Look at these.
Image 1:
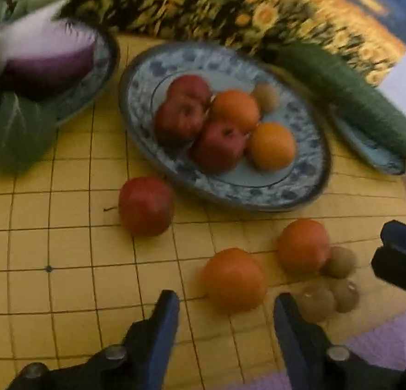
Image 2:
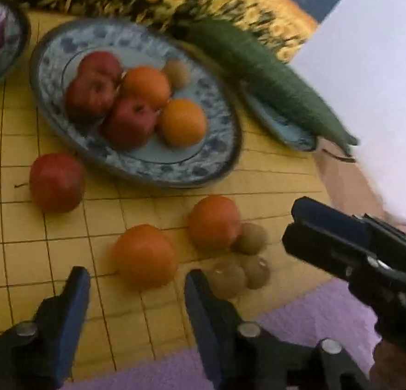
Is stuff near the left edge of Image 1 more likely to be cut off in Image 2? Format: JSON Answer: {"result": "yes"}
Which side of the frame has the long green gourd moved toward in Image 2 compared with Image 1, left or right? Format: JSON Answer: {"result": "left"}
